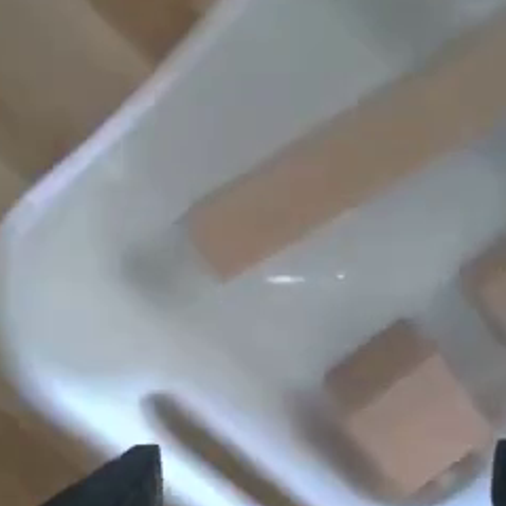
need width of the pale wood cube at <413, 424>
3.8 cm
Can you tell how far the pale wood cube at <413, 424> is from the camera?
22.1 cm
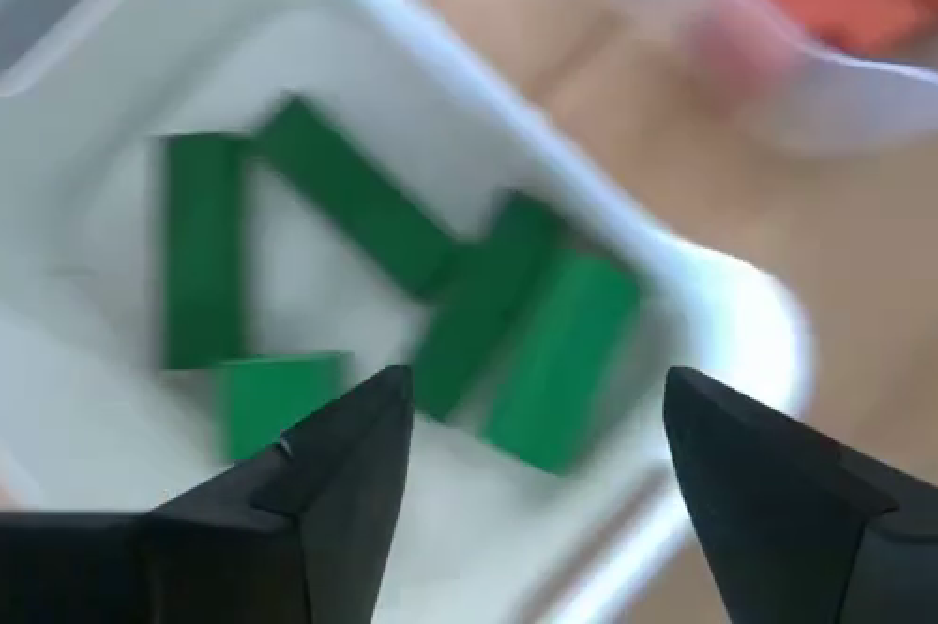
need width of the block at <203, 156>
2.6 cm
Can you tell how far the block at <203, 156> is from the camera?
19.4 cm
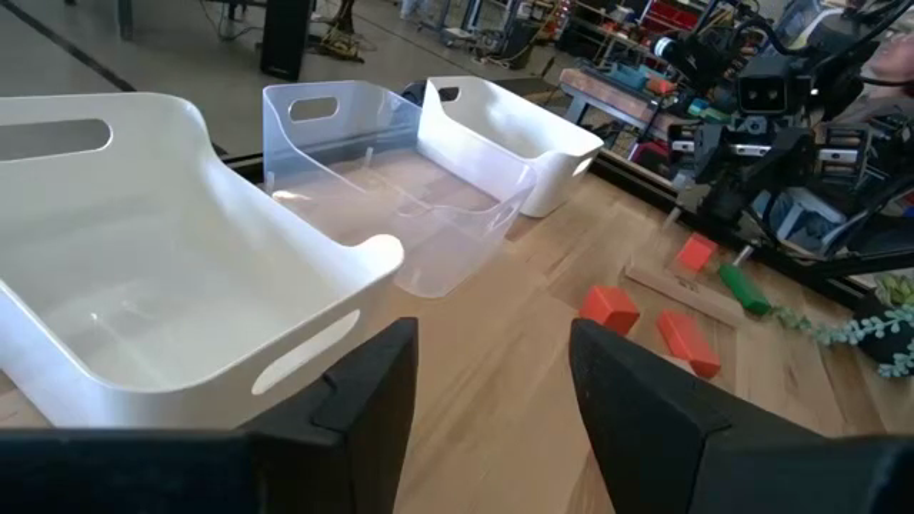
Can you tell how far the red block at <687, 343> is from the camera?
36.5 cm
